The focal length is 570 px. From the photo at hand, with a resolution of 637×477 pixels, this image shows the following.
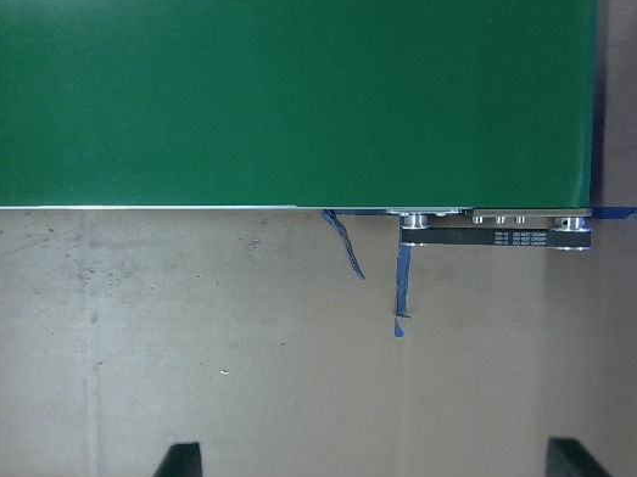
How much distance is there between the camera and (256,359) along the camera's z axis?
45.6 centimetres

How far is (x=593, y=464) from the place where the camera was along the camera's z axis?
126 millimetres

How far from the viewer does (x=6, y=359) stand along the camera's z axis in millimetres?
460

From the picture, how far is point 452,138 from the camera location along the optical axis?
1.208ft

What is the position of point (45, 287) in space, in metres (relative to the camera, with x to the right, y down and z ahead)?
(-0.217, 0.039, 0.454)

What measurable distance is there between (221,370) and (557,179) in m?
0.290

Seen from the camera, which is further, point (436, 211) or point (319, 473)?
point (319, 473)

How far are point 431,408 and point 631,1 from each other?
0.351 m

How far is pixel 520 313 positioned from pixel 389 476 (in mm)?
172

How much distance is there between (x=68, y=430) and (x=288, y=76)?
1.098 ft

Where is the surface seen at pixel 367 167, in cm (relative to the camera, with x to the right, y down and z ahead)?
(3.2, -4.7, 37.1)

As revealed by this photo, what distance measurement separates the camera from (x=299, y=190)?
37.3 centimetres

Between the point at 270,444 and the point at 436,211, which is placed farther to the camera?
the point at 270,444

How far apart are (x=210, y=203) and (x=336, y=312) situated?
14.2 centimetres

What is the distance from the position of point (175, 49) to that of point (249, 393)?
0.873 ft

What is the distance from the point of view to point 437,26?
0.363 metres

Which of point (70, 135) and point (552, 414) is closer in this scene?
point (70, 135)

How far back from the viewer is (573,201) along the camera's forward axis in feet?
1.206

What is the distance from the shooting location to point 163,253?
1.476 ft

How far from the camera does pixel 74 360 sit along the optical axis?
18.06 inches

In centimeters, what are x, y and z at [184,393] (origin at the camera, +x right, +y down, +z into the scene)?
(-10.9, 12.6, 45.9)
